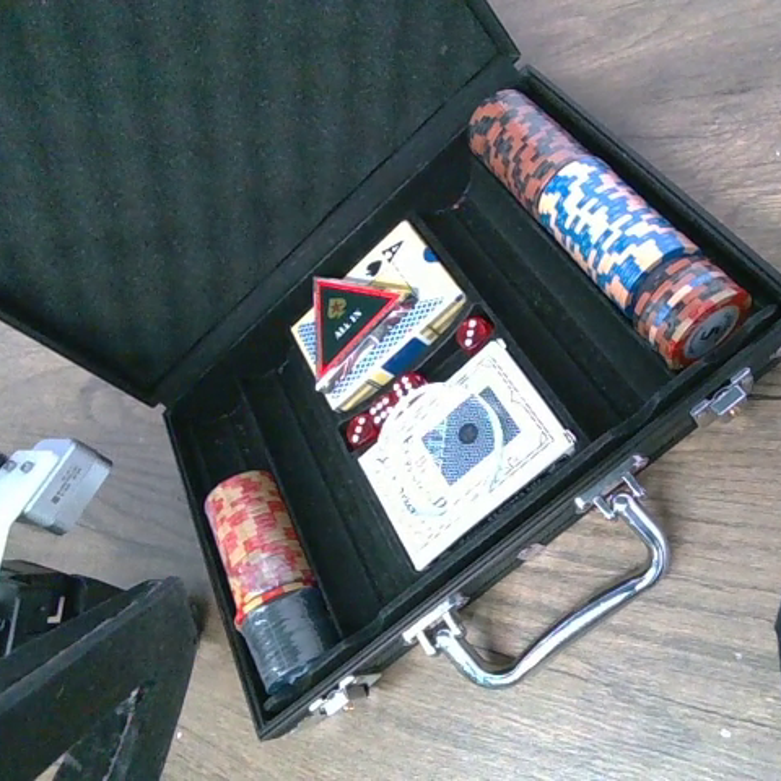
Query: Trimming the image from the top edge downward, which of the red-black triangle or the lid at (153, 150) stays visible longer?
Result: the red-black triangle
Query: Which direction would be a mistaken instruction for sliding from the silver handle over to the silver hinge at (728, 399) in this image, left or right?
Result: left
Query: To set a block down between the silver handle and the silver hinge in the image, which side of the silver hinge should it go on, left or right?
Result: left
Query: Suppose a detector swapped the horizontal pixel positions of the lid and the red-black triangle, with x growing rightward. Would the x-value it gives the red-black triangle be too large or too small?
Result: too small
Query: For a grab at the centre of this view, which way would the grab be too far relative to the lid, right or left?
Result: right
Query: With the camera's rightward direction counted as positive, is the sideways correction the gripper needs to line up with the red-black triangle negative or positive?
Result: negative
